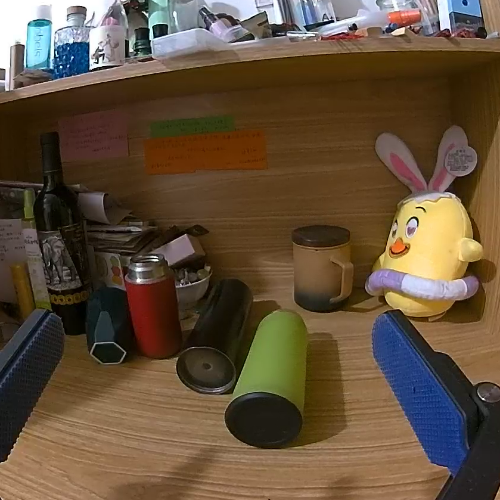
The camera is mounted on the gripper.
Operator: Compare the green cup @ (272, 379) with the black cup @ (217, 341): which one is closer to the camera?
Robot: the green cup
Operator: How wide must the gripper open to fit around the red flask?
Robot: about 2.3 inches
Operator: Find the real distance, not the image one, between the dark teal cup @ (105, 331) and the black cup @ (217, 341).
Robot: about 5.6 inches
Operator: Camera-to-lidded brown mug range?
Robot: about 19.8 inches
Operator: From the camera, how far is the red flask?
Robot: about 16.5 inches
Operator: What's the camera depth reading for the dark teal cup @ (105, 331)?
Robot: about 16.3 inches
